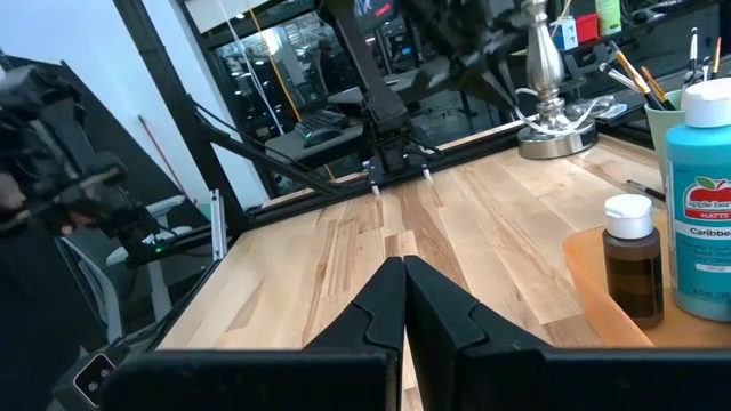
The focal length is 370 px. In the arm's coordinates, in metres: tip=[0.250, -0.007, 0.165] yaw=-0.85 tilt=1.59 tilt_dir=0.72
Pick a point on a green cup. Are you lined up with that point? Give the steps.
Green cup: at (664, 120)
Spot straight below the gripper: below the picture
Gap right in the picture ~ 0.264 m
Gap up in the picture ~ 0.273 m
Picture right, in the arm's axes = (cos(yaw), sin(yaw)) = (cos(-0.85), sin(-0.85)) = (0.660, -0.751)
Picture up, in the arm's axes = (-sin(yaw), cos(yaw)) = (0.751, 0.660)
Move = gap right * picture right + gap up * picture up = 0.264 * (0.660, -0.751) + 0.273 * (0.751, 0.660) = (0.379, -0.018) m
Target = tip + move = (0.250, -0.007) + (0.379, -0.018) = (0.629, -0.025) m
Length of the move = sqrt(0.379**2 + (-0.018)**2) = 0.379 m
Lined up (within 0.02 m)? 0.379 >= 0.02, so no
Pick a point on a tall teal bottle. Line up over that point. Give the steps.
Tall teal bottle: at (697, 140)
Spot straight below the gripper: below the picture
Gap right in the picture ~ 0.177 m
Gap up in the picture ~ 0.123 m
Picture right, in the arm's axes = (cos(yaw), sin(yaw)) = (cos(-0.85), sin(-0.85)) = (0.660, -0.751)
Picture up, in the arm's axes = (-sin(yaw), cos(yaw)) = (0.751, 0.660)
Move = gap right * picture right + gap up * picture up = 0.177 * (0.660, -0.751) + 0.123 * (0.751, 0.660) = (0.209, -0.052) m
Target = tip + move = (0.250, -0.007) + (0.209, -0.052) = (0.459, -0.059) m
Length of the move = sqrt(0.209**2 + (-0.052)**2) = 0.215 m
Lined up already (within 0.02 m)? 0.215 >= 0.02, so no
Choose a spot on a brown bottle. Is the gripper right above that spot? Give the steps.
Brown bottle: at (631, 235)
Spot straight below the gripper: below the picture
Gap right in the picture ~ 0.137 m
Gap up in the picture ~ 0.130 m
Picture right, in the arm's axes = (cos(yaw), sin(yaw)) = (cos(-0.85), sin(-0.85)) = (0.660, -0.751)
Picture up, in the arm's axes = (-sin(yaw), cos(yaw)) = (0.751, 0.660)
Move = gap right * picture right + gap up * picture up = 0.137 * (0.660, -0.751) + 0.130 * (0.751, 0.660) = (0.188, -0.017) m
Target = tip + move = (0.250, -0.007) + (0.188, -0.017) = (0.438, -0.024) m
Length of the move = sqrt(0.188**2 + (-0.017)**2) = 0.189 m
Lined up (within 0.02 m)? 0.189 >= 0.02, so no
